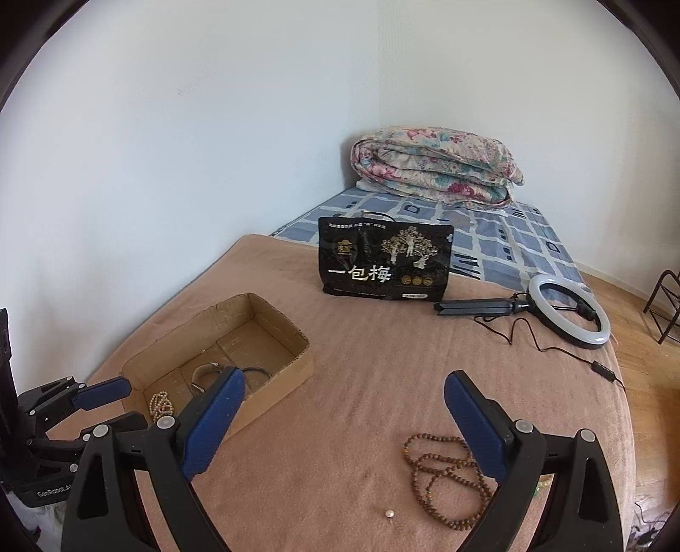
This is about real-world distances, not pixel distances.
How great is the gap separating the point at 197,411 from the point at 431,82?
1.661 m

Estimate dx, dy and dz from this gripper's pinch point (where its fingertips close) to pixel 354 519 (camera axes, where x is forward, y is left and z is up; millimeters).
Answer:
(71, -12, -199)

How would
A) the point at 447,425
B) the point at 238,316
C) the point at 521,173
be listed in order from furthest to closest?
the point at 521,173, the point at 238,316, the point at 447,425

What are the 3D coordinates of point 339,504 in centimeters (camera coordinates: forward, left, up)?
(21.6, 0.2, -22.5)

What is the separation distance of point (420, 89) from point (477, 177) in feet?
2.381

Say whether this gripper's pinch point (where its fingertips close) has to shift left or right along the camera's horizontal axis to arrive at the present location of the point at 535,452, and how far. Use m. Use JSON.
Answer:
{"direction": "right", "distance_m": 0.057}

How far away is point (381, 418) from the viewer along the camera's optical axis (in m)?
0.302

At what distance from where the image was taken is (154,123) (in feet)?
1.074

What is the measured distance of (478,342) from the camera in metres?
0.399

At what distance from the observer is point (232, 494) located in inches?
8.50

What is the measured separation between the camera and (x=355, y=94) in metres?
0.994

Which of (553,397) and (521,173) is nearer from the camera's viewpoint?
(553,397)

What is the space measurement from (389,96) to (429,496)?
170.3 cm

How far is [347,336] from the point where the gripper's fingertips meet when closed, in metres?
0.292

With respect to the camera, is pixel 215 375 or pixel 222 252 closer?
pixel 215 375

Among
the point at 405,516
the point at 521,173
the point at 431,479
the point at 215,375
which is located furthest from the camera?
the point at 521,173

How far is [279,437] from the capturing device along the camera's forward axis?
282mm

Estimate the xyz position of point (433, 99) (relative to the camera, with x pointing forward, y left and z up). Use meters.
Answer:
(1.103, -0.517, 1.103)

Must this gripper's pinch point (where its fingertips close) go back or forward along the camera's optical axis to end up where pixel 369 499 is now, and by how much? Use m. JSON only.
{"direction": "forward", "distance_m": 0.091}

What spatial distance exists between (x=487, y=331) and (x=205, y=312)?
1.576 feet

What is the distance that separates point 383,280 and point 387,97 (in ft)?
4.461

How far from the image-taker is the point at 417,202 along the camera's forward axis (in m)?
1.014

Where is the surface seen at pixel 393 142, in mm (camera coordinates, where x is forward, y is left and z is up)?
(932, -211, 627)

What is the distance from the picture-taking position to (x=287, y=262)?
0.598 m

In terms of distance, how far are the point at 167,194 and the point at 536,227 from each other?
1322 millimetres

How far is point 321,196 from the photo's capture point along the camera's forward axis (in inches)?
39.69
